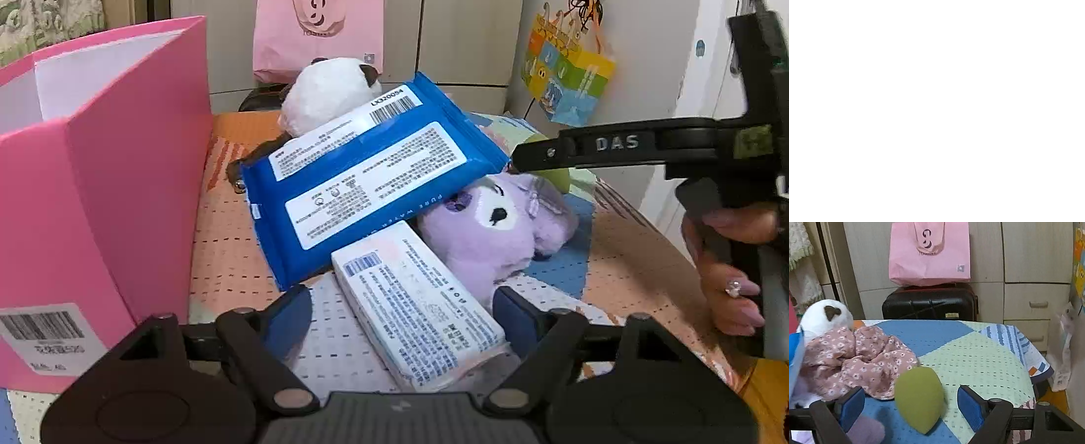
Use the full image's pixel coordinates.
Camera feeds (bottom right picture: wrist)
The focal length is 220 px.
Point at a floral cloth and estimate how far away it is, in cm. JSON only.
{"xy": [860, 360], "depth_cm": 19.5}
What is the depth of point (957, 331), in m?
0.295
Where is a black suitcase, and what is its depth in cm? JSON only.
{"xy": [931, 301], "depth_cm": 77.6}
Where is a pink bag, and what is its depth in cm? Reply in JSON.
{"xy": [928, 255], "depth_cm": 77.2}
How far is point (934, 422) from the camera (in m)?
0.158
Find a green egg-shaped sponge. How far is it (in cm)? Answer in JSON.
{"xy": [919, 399], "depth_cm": 15.9}
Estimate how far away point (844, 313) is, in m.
0.265
